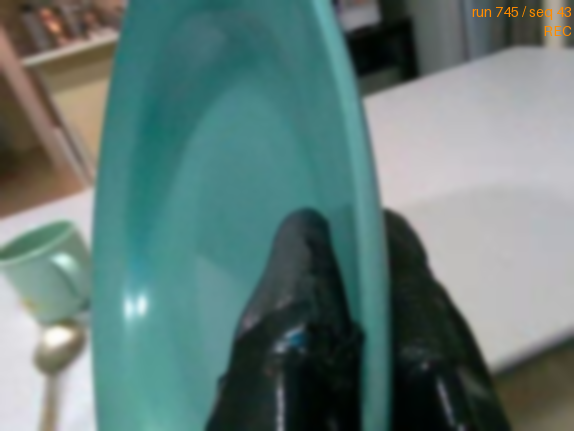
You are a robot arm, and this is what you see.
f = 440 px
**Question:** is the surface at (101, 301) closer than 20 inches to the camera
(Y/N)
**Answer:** Y

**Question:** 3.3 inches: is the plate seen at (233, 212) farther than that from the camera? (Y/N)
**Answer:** Y

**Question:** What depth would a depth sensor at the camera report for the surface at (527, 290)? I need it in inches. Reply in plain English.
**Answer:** Roughly 11.9 inches.

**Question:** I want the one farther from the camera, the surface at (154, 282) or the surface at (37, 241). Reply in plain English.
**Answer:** The surface at (37, 241) is further.

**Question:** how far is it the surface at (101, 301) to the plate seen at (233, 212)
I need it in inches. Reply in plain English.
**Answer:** 4.4 inches

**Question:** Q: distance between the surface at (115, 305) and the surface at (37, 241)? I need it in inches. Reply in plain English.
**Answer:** My estimate is 12.2 inches.

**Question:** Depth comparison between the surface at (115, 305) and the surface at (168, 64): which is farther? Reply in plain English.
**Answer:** The surface at (115, 305) is more distant.

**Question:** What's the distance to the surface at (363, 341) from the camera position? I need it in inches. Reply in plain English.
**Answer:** That's 2.4 inches.

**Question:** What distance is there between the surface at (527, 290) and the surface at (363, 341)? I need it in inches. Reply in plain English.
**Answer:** Around 11.5 inches.

